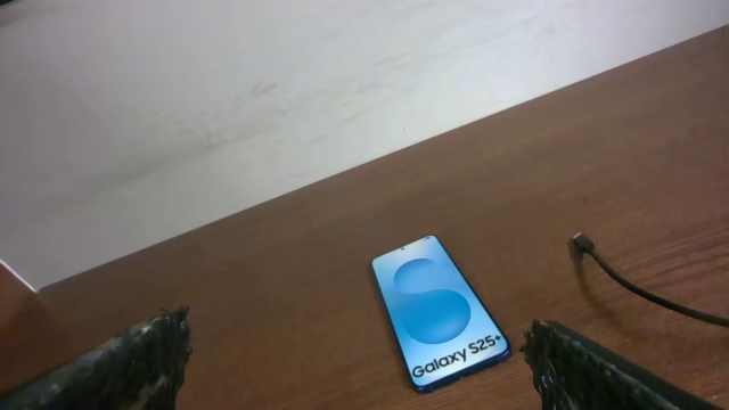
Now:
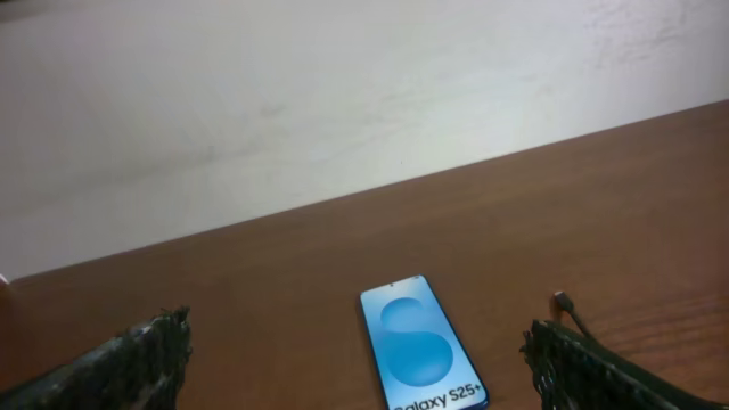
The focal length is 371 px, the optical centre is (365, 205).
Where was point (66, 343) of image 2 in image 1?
[91, 341]
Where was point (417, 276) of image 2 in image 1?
[428, 236]
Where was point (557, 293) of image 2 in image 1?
[576, 235]
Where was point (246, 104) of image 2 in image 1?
[237, 86]
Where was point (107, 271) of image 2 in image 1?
[124, 271]
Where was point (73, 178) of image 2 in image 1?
[78, 182]
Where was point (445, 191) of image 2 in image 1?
[451, 151]
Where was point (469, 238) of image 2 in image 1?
[479, 194]
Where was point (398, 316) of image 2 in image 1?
[411, 277]
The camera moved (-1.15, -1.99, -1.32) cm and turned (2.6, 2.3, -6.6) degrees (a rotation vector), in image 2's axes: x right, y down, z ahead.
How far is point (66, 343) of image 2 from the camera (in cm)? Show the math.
In image 1: (91, 341)
Lens distortion: small
With the camera's turn undone = (91, 341) rotated by (-2.6, -2.3, 6.6) degrees = (47, 330)
Disparity in x = 47 - 66 = -19 px
Pixels from centre = 47 - 365 = -318 px
Depth = (focal length * move right - pixels from centre * move ahead) / disparity = (371 * (-1.15) - (-318) * (-1.32)) / (-19) = (-426.65 - 419.76) / (-19) = -846.41 / (-19) = 44.5 cm
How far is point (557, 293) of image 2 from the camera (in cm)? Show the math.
In image 1: (576, 235)
Lens distortion: small
With the camera's turn undone = (576, 235) rotated by (-2.6, -2.3, 6.6) degrees = (552, 274)
Disparity in y = 274 - 293 = -19 px
Pixels from centre = 274 - 205 = 69 px
Depth = (focal length * move down - pixels from centre * move ahead) / disparity = (371 * (-1.99) - 69 * (-1.32)) / (-19) = (-738.29 - (-91.08)) / (-19) = -647.21 / (-19) = 34.1 cm
